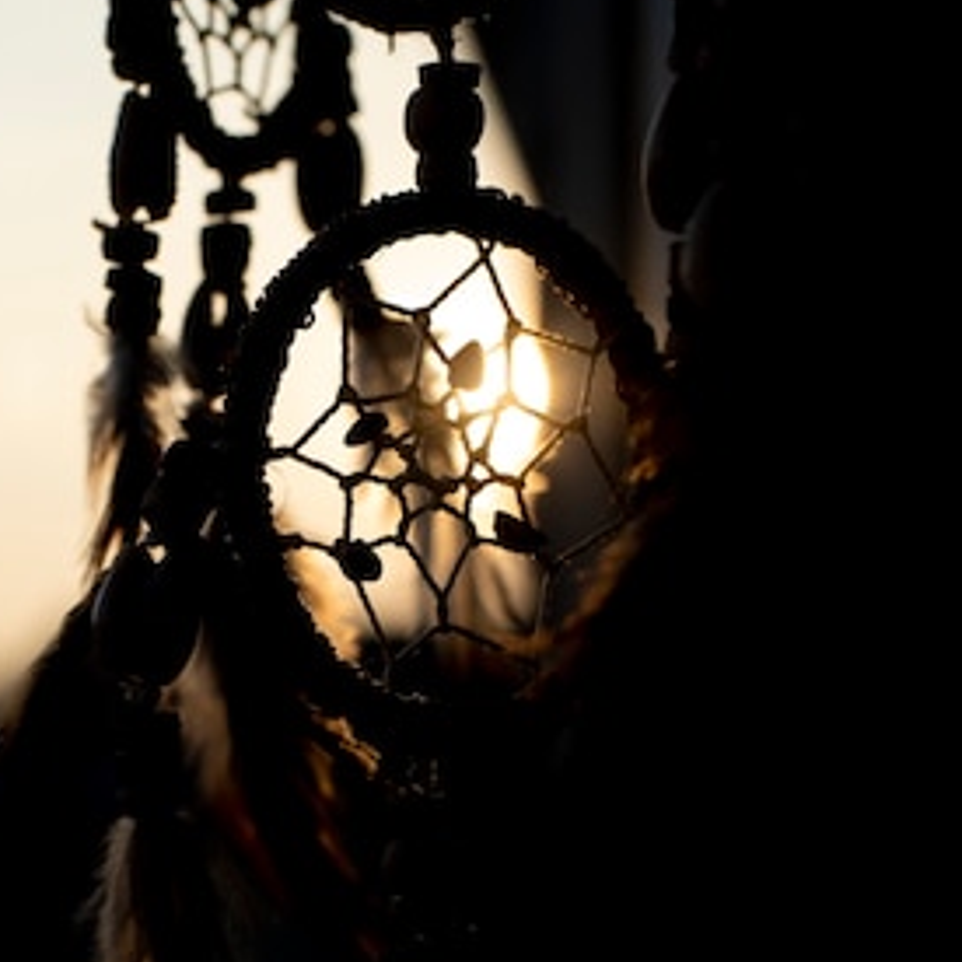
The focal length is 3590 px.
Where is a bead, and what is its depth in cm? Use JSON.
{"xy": [446, 124], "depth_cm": 52.6}
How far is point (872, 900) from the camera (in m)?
0.433
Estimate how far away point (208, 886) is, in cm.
57.7
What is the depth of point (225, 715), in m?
0.601
